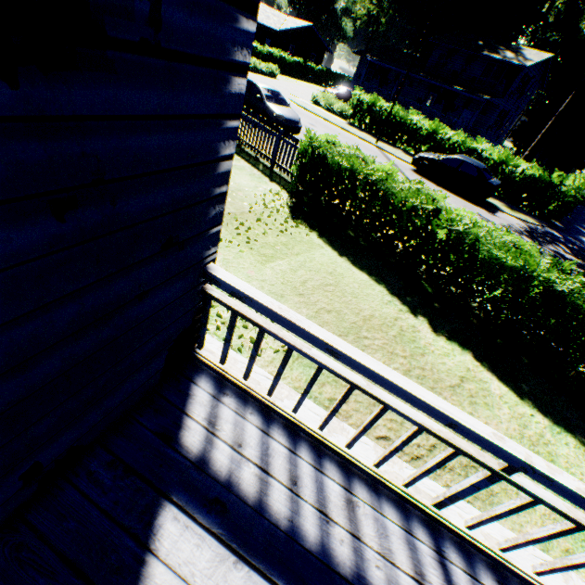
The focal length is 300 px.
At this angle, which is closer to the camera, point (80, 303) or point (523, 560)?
point (80, 303)

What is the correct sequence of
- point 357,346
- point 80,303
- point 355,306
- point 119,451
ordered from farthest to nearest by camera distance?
point 355,306 > point 357,346 > point 119,451 > point 80,303

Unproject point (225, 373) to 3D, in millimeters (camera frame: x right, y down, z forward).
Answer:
(-610, 740, 2717)

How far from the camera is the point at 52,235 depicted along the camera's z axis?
109 centimetres

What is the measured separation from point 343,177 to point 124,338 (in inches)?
298

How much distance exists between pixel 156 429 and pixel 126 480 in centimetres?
36

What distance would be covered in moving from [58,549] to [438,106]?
4663 cm

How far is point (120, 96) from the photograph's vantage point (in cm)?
105

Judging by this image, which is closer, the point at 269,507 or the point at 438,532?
the point at 269,507

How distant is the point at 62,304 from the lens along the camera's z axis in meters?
1.28

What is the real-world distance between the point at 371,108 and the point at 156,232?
26.8 metres

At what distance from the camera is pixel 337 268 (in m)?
6.73

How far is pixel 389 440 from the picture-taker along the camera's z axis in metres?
3.87

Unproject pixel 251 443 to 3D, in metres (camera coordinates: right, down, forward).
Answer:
(-0.33, 1.23, 2.41)

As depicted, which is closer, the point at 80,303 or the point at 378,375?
the point at 80,303

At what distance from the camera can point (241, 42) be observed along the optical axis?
4.63 ft

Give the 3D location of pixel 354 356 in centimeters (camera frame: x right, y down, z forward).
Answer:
(41, 43, 197)

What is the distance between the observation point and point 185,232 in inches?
70.1

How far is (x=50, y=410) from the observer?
154 centimetres

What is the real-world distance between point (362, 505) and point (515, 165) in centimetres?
2268

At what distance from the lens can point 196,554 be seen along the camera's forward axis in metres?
1.83

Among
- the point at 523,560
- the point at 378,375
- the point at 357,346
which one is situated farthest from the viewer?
the point at 357,346

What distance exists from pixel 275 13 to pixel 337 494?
60.8 metres
